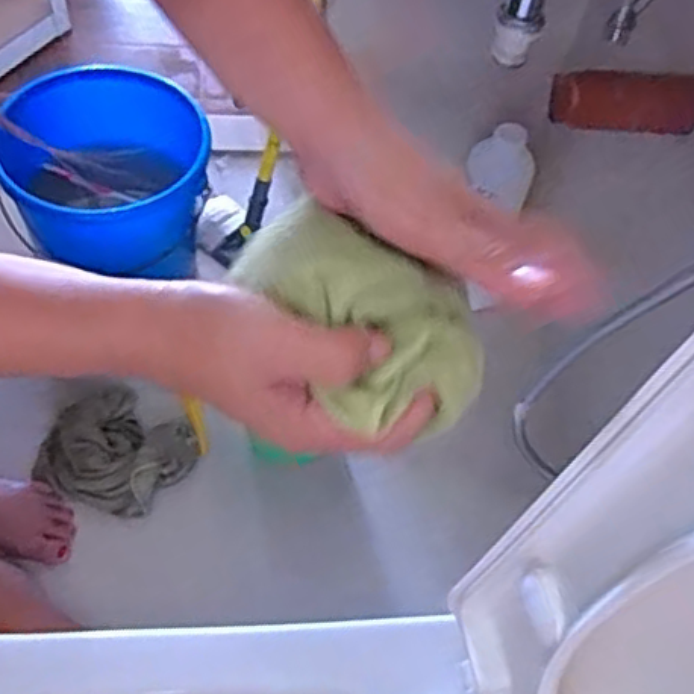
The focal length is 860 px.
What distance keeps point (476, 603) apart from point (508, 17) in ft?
1.55

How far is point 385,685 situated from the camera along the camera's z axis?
0.58 meters

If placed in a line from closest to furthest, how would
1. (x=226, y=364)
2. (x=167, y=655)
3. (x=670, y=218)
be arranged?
(x=226, y=364), (x=167, y=655), (x=670, y=218)

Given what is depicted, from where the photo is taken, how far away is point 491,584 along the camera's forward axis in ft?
1.75

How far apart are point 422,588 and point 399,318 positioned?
0.73m

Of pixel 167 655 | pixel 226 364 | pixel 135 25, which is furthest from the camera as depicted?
pixel 135 25

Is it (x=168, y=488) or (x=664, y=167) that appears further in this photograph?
(x=168, y=488)

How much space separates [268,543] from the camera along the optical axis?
3.389 feet

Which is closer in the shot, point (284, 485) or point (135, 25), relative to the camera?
point (284, 485)

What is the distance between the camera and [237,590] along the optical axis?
1.00 metres

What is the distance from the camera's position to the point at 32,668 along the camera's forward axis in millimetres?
568

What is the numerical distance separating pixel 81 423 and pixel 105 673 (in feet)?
1.62

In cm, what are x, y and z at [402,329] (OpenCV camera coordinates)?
(2.2, -0.7, 34.2)

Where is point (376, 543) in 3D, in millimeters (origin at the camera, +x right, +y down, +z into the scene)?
(35, 236, 1042)

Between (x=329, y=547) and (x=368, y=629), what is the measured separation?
443 mm

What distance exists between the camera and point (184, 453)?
3.437 ft

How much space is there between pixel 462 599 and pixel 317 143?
337mm

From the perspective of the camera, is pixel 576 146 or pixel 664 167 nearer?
pixel 664 167

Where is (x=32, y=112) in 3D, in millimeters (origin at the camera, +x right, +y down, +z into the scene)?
(-409, -305, 1096)

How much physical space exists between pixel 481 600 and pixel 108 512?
0.59 metres

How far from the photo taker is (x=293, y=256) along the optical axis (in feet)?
1.14

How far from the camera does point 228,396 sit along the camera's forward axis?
12.86 inches

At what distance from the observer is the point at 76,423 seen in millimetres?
1033
